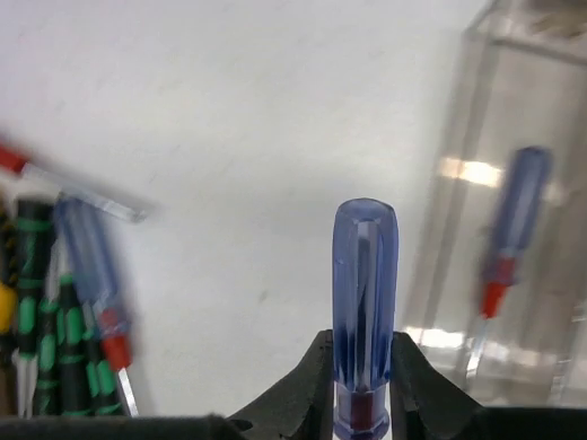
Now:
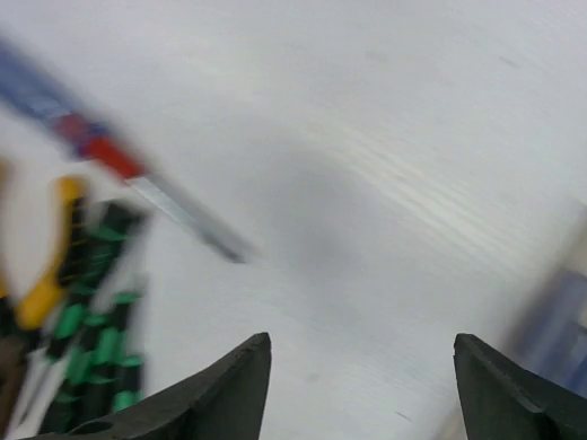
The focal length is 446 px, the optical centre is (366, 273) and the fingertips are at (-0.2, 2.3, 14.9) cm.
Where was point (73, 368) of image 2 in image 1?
[43, 357]
